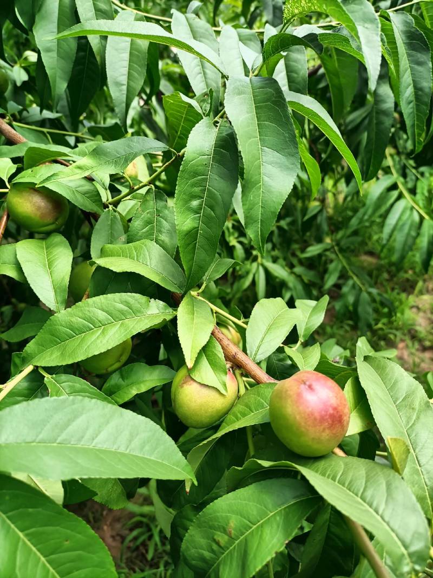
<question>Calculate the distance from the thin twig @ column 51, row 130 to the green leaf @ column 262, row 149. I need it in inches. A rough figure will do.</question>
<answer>Approximately 12 inches.</answer>
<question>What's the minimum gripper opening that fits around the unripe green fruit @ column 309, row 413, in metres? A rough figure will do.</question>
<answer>Approximately 0.05 metres.</answer>
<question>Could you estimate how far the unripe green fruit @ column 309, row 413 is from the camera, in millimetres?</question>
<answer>Approximately 375 millimetres.</answer>
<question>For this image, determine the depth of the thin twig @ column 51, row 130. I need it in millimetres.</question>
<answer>Approximately 646 millimetres.</answer>
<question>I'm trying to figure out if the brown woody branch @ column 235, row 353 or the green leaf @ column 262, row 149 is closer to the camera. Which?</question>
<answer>The green leaf.</answer>
